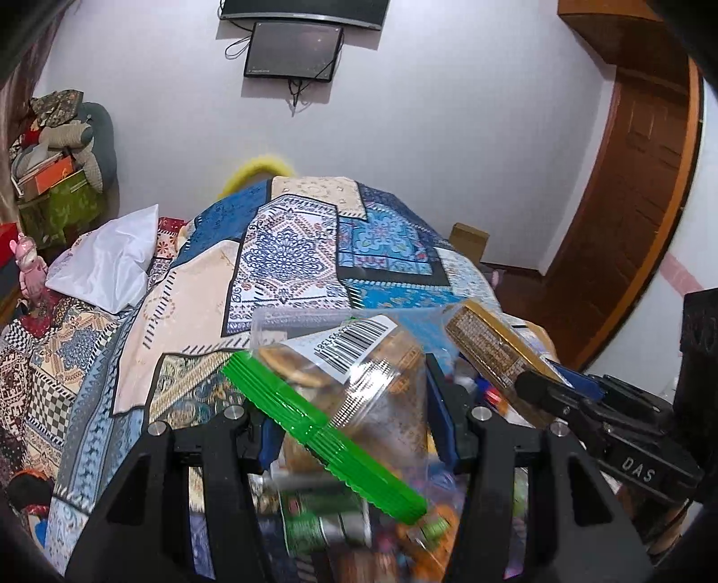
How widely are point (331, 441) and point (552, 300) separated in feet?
7.701

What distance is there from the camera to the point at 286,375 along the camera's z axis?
3.15 inches

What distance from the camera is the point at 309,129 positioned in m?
1.131

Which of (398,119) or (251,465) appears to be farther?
(398,119)

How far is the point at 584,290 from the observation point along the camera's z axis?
1506 millimetres

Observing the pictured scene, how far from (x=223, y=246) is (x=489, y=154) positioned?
1.509 metres

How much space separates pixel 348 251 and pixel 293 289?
160 mm

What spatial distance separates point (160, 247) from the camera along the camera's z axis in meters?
0.662

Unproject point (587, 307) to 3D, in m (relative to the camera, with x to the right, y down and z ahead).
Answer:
(1.615, 0.130, 1.459)

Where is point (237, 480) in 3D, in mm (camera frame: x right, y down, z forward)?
(-29, 45, 49)

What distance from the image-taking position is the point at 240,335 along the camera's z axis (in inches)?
12.01

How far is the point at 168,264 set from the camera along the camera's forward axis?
2.115ft

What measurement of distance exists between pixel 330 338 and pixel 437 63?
58.24 inches

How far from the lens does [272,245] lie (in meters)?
0.456

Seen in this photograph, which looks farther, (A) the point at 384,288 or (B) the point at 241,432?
(A) the point at 384,288

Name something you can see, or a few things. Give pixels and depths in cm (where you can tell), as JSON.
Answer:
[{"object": "clear cookie bag", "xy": [359, 381]}, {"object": "wooden door", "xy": [628, 180]}, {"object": "green packet", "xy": [323, 525], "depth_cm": 14.3}, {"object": "white pillow", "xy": [108, 265]}, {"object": "biscuit pack", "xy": [489, 350], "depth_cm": 15.5}]

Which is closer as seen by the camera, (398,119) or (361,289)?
(361,289)

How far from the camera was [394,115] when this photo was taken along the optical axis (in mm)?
1143
